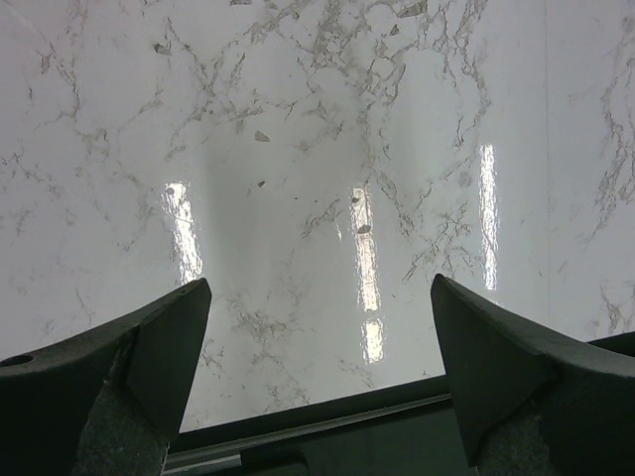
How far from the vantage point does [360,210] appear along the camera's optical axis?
0.302 metres

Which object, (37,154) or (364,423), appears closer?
(37,154)

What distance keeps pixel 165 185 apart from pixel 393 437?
28.0 cm

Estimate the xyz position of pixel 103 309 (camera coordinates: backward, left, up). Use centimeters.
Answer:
(-27.6, 15.7, -5.0)

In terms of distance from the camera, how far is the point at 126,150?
0.863 feet

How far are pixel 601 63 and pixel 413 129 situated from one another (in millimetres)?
178

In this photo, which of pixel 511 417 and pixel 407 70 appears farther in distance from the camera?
pixel 407 70

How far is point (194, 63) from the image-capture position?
264 mm

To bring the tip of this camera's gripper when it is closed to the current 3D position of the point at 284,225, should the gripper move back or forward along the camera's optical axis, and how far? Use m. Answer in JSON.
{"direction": "forward", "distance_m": 0.143}

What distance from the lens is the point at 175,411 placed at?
11.5 centimetres

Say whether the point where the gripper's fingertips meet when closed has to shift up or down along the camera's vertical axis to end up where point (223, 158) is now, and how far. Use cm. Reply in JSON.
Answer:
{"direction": "up", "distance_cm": 7.7}

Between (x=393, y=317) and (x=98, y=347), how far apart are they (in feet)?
0.872

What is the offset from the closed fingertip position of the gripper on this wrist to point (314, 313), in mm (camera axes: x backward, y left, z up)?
(-159, 6, -40)

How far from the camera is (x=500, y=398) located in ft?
0.303

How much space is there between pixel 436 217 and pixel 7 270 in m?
0.312

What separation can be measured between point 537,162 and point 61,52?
0.363m

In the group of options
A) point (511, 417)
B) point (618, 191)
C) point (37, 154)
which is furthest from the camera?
point (618, 191)

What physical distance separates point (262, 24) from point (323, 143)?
91mm

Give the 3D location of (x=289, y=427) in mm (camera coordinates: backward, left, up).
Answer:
(-322, 28, -157)

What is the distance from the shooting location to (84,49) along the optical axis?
249 mm

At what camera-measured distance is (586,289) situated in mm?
357

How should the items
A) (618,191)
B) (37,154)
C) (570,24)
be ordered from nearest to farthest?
1. (37,154)
2. (570,24)
3. (618,191)

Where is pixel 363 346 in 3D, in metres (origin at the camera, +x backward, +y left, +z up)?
(-0.321, -0.033, -0.088)

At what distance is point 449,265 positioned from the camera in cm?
32.5

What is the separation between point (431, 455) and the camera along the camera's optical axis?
1.142 feet

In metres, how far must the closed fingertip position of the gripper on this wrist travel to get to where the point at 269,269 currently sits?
0.151
